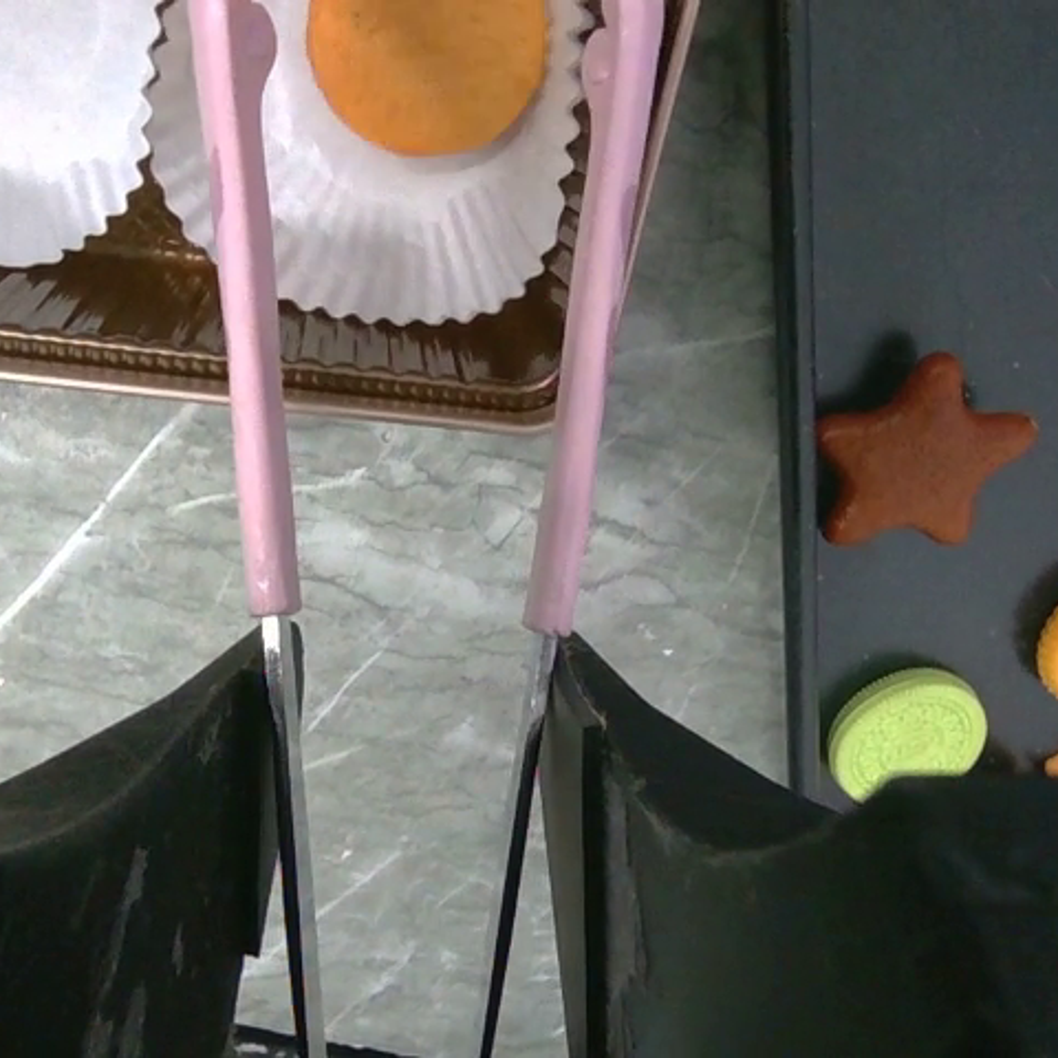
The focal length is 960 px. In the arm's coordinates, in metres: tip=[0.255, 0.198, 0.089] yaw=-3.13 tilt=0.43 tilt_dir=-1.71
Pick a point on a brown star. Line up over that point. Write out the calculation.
Brown star: pixel (920, 452)
Where the gripper would land: (409, 456)
Offset right in the picture ≈ 0.118 m
Offset up in the picture ≈ 0.002 m
Picture right, in the arm's axes = (cos(yaw), sin(yaw)) = (cos(-3.13), sin(-3.13)) = (-1.000, -0.012)
Picture up, in the arm's axes = (-sin(yaw), cos(yaw)) = (0.012, -1.000)
Move = offset right * picture right + offset up * picture up = 0.118 * (-1.000, -0.012) + 0.002 * (0.012, -1.000) = (-0.118, -0.003) m
Goal = tip + move = (0.255, 0.198) + (-0.118, -0.003) = (0.137, 0.195) m
Distance to move = sqrt((-0.118)^2 + (-0.003)^2) = 0.118 m
Already lined up (within 0.02 m)? 0.118 >= 0.02, so no
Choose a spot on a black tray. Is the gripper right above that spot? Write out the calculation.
Black tray: pixel (1048, 221)
Where the gripper would land: (409, 456)
Offset right in the picture ≈ 0.144 m
Offset up in the picture ≈ 0.050 m
Picture right, in the arm's axes = (cos(yaw), sin(yaw)) = (cos(-3.13), sin(-3.13)) = (-1.000, -0.012)
Picture up, in the arm's axes = (-sin(yaw), cos(yaw)) = (0.012, -1.000)
Move = offset right * picture right + offset up * picture up = 0.144 * (-1.000, -0.012) + 0.050 * (0.012, -1.000) = (-0.143, -0.052) m
Goal = tip + move = (0.255, 0.198) + (-0.143, -0.052) = (0.112, 0.146) m
Distance to move = sqrt((-0.143)^2 + (-0.052)^2) = 0.152 m
Lined up (within 0.02 m)? 0.152 >= 0.02, so no
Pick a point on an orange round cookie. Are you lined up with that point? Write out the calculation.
Orange round cookie: pixel (426, 56)
Where the gripper would land: (409, 456)
Offset right in the picture ≈ 0.005 m
Offset up in the picture ≈ 0.083 m
Picture right, in the arm's axes = (cos(yaw), sin(yaw)) = (cos(-3.13), sin(-3.13)) = (-1.000, -0.012)
Picture up, in the arm's axes = (-sin(yaw), cos(yaw)) = (0.012, -1.000)
Move = offset right * picture right + offset up * picture up = 0.005 * (-1.000, -0.012) + 0.083 * (0.012, -1.000) = (-0.004, -0.083) m
Goal = tip + move = (0.255, 0.198) + (-0.004, -0.083) = (0.251, 0.115) m
Distance to move = sqrt((-0.004)^2 + (-0.083)^2) = 0.083 m
Lined up (within 0.02 m)? 0.083 >= 0.02, so no
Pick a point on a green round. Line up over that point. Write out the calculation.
Green round: pixel (907, 730)
Where the gripper would land: (409, 456)
Offset right in the picture ≈ 0.135 m
Offset up in the picture ≈ -0.084 m
Picture right, in the arm's axes = (cos(yaw), sin(yaw)) = (cos(-3.13), sin(-3.13)) = (-1.000, -0.012)
Picture up, in the arm's axes = (-sin(yaw), cos(yaw)) = (0.012, -1.000)
Move = offset right * picture right + offset up * picture up = 0.135 * (-1.000, -0.012) + (-0.084) * (0.012, -1.000) = (-0.136, 0.082) m
Goal = tip + move = (0.255, 0.198) + (-0.136, 0.082) = (0.119, 0.280) m
Distance to move = sqrt((-0.136)^2 + 0.082^2) = 0.159 m
Already lined up (within 0.02 m)? 0.159 >= 0.02, so no
